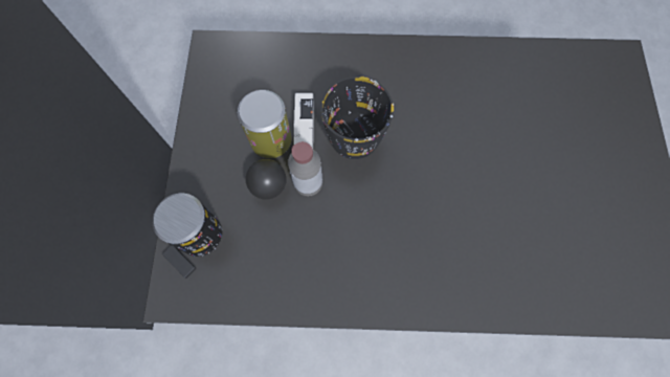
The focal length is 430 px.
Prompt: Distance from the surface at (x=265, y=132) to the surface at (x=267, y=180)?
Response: 8 cm

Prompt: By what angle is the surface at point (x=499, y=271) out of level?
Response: 0°

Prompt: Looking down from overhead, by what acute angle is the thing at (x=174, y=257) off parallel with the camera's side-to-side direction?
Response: 42°

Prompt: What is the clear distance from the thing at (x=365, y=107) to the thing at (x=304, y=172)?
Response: 4 cm

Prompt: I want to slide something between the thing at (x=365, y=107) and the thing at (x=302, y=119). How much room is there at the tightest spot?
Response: 2 cm

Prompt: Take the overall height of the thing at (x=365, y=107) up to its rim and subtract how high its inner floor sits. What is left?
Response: 9 cm

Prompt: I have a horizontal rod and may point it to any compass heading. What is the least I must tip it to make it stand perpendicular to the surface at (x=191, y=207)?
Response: 90°

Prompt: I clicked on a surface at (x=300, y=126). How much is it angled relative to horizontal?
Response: 0°

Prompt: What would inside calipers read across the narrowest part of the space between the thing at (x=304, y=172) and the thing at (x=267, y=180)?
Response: 1 cm

